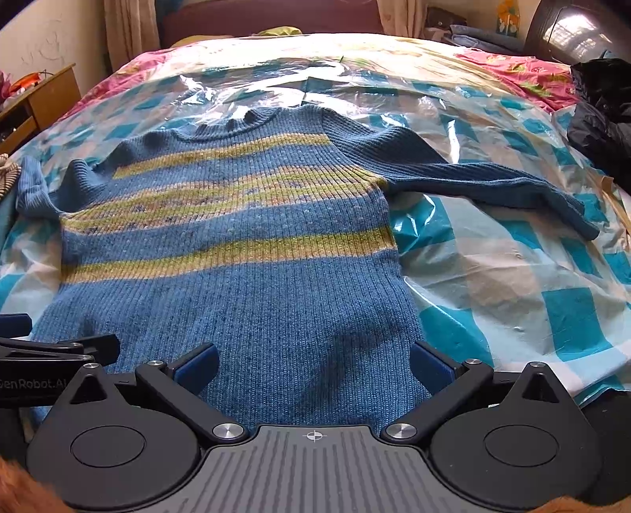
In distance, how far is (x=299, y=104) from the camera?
1.304 ft

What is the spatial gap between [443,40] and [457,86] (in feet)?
4.59

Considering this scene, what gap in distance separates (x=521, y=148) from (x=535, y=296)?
321 mm

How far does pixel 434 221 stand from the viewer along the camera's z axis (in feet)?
0.76

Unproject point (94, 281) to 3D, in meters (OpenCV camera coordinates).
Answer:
(-0.202, 0.019, 0.215)

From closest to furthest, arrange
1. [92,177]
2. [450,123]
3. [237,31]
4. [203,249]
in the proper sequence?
[203,249], [92,177], [450,123], [237,31]

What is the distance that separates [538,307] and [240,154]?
0.32 metres

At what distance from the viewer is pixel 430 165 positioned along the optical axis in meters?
0.28

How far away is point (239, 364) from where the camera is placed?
159 mm

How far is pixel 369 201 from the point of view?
250 millimetres

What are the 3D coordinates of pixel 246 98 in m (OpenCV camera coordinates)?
(-0.119, -0.274, 0.448)

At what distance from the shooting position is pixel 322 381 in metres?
0.16

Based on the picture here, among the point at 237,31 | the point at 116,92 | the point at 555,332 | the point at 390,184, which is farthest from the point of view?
the point at 237,31

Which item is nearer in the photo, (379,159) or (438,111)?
(379,159)

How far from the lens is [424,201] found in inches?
9.92

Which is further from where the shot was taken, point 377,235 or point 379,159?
point 379,159

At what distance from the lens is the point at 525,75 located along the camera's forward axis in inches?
23.43

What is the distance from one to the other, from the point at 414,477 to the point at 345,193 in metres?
0.24

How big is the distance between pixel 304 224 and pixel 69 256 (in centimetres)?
24.5

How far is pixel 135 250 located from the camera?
0.776ft

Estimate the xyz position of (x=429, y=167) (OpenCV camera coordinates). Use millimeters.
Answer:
(119, -95, 285)

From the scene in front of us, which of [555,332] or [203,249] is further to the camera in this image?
[203,249]

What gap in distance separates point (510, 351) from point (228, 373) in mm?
167
